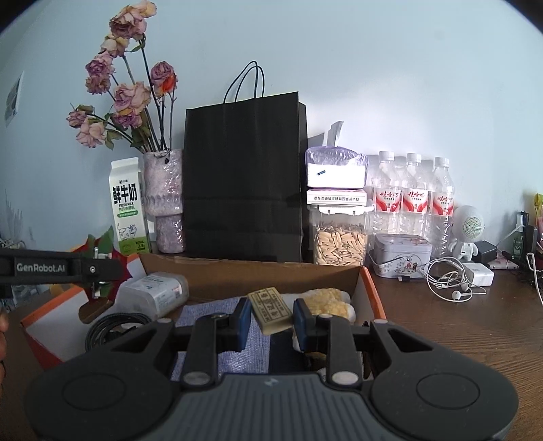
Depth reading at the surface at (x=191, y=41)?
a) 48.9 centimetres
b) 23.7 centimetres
a
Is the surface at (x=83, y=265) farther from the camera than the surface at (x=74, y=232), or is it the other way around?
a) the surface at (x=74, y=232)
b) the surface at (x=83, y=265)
a
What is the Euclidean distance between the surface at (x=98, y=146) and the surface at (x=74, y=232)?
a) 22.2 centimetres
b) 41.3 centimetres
b
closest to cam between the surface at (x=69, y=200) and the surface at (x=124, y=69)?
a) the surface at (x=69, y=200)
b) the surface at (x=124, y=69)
b
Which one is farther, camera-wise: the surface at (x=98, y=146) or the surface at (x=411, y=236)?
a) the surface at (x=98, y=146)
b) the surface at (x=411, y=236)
a
